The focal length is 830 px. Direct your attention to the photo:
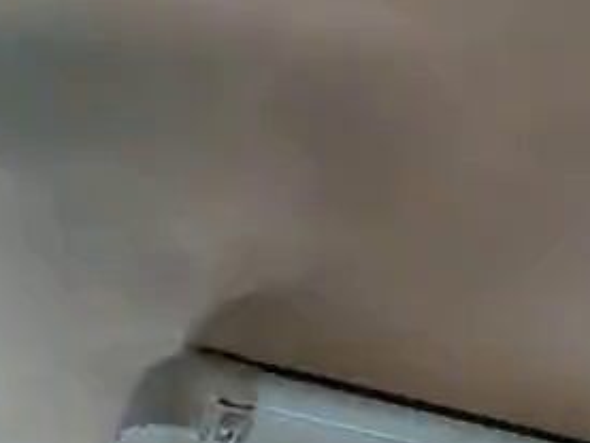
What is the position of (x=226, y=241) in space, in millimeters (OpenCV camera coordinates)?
(-12, 4, 157)

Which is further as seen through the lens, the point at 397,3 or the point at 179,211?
the point at 179,211

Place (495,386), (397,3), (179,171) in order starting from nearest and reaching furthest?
(397,3) < (179,171) < (495,386)

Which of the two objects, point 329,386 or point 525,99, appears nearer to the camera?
point 525,99

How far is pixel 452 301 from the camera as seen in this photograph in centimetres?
16.0

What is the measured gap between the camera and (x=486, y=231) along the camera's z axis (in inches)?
5.85

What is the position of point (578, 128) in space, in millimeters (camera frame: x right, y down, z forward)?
(47, -15, 133)

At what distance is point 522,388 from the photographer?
0.17 m

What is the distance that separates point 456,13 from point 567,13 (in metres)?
0.02

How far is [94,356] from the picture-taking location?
18.2cm

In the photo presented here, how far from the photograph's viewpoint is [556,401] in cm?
17.5

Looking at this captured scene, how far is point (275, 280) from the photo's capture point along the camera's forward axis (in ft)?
0.53

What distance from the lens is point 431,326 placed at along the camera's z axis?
165 mm

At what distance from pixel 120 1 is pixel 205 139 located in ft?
0.09

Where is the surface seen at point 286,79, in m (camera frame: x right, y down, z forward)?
(-0.001, -0.023, 0.134)

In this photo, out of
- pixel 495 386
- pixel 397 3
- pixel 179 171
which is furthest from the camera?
pixel 495 386

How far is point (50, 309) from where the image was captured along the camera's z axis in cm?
17.4

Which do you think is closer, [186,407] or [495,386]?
[186,407]

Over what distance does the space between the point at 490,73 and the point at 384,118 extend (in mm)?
19

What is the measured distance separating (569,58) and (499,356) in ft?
0.22

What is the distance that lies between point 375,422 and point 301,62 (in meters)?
0.07

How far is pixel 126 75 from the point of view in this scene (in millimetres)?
137

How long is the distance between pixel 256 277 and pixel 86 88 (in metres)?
0.05
